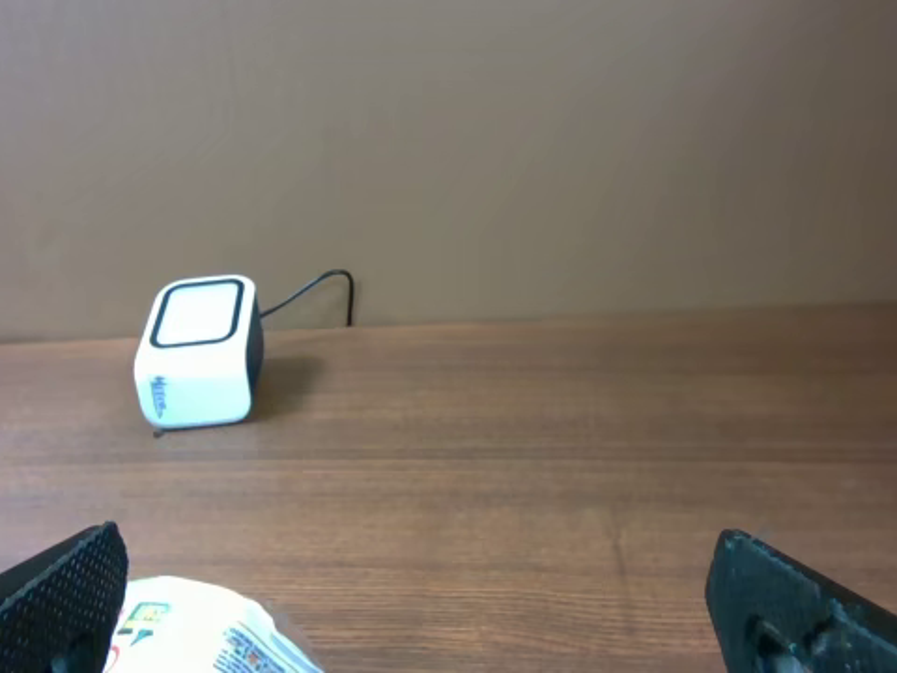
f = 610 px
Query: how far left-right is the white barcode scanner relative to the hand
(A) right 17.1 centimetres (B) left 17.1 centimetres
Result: B
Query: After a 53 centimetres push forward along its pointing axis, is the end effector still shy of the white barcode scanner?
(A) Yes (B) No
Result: B
